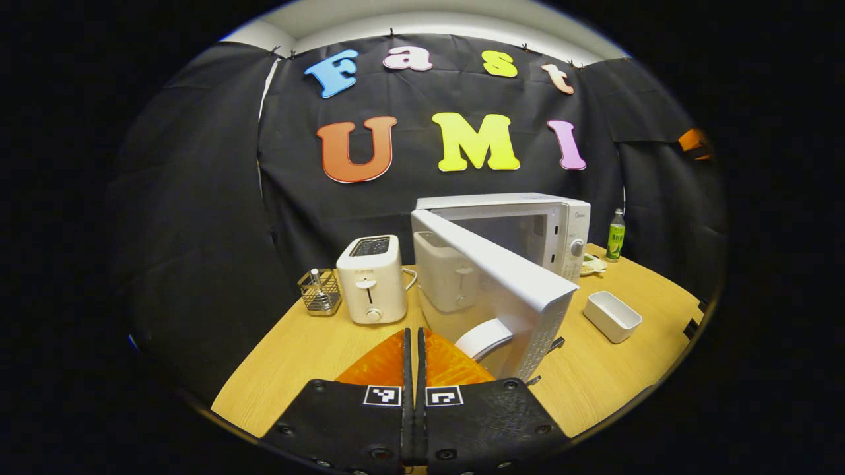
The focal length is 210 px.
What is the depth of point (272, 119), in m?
0.587
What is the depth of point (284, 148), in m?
0.637
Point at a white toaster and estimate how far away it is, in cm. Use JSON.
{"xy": [371, 279], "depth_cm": 36.8}
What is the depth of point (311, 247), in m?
0.758
